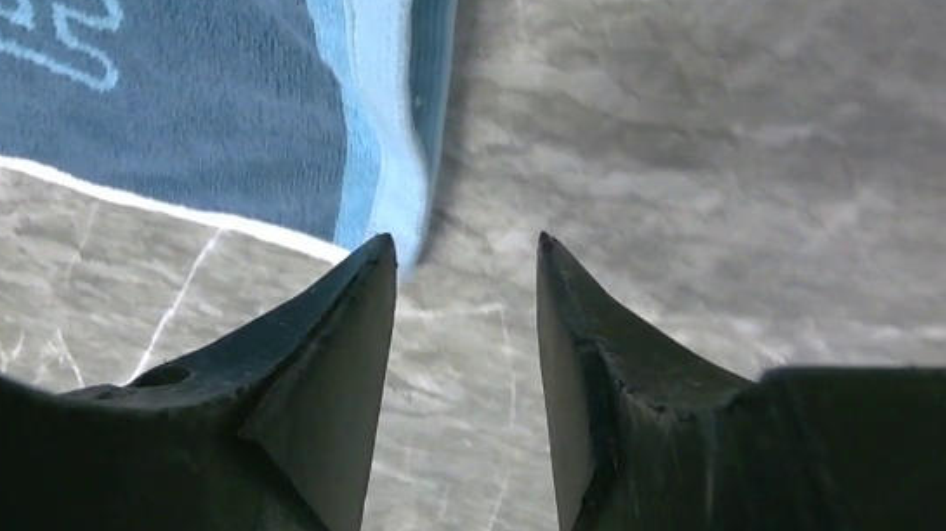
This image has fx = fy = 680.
The forward offset of the blue towel seen at 186,2 from the gripper's fingertips along the tool axis is 5.6 centimetres.
The sideways correction needed to align the end effector with the blue towel seen at 186,2 is 6.9 centimetres to the left.
